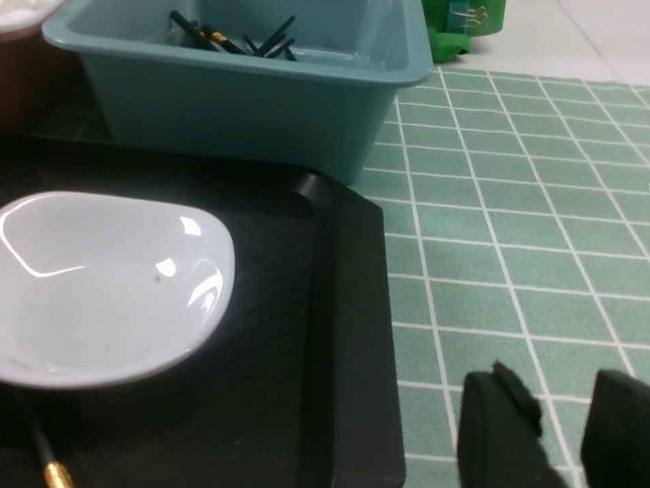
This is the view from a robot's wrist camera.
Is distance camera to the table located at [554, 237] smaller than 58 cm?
yes
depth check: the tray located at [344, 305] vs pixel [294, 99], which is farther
pixel [294, 99]
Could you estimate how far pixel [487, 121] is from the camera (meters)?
0.550 m
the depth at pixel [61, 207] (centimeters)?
31.9 cm
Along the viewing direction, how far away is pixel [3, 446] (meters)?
0.253 m
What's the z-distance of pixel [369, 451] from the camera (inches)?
9.4 in
